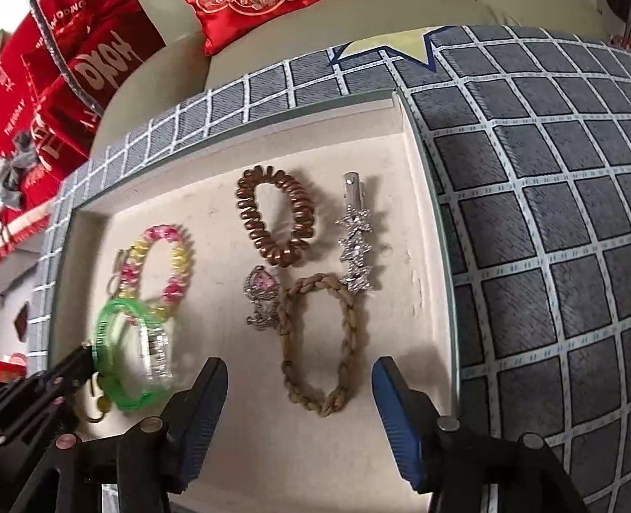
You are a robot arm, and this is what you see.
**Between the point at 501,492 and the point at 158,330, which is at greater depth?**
the point at 158,330

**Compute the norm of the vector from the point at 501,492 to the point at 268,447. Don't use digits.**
twelve centimetres

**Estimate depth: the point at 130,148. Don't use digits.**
twenty-eight centimetres

